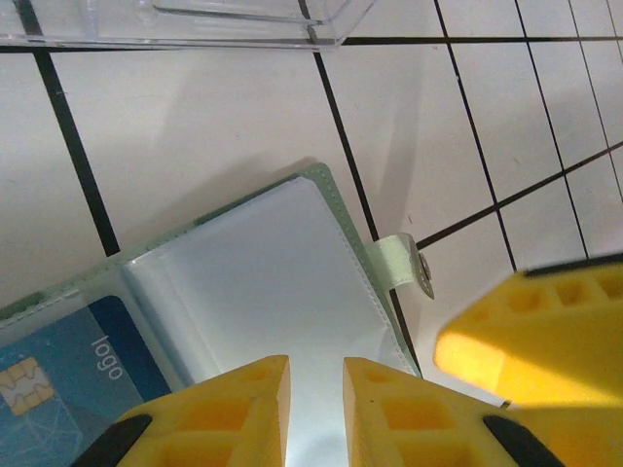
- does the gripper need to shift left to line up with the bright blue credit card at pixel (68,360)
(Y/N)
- Y.
